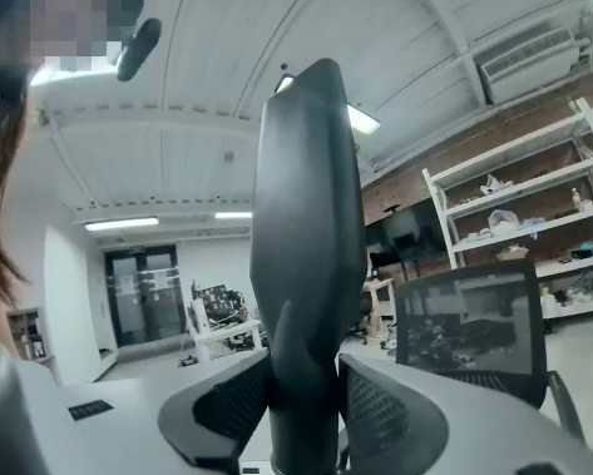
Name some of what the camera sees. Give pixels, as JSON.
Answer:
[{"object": "black tapered nozzle", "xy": [302, 226]}]

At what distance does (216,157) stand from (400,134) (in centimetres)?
291.6

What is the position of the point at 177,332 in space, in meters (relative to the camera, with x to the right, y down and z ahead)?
(-3.244, 2.460, 4.239)

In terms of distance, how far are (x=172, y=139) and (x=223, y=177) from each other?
3.783ft

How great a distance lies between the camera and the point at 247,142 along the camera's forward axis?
251.8 centimetres

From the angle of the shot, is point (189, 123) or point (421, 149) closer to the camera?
point (189, 123)

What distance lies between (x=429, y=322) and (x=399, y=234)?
2.43 meters

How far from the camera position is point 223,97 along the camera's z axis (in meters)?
1.75

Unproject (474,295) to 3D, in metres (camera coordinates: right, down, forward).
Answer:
(0.580, 0.169, 0.455)

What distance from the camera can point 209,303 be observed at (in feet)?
5.71

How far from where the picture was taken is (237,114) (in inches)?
79.42

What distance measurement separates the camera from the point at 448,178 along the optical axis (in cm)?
202.2

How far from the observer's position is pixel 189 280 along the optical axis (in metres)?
4.78

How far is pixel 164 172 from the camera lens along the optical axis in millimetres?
2558

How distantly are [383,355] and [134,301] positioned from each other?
5701 millimetres

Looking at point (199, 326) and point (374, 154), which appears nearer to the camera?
point (199, 326)

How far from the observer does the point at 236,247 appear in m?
5.71

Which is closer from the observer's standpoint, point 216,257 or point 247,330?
point 247,330
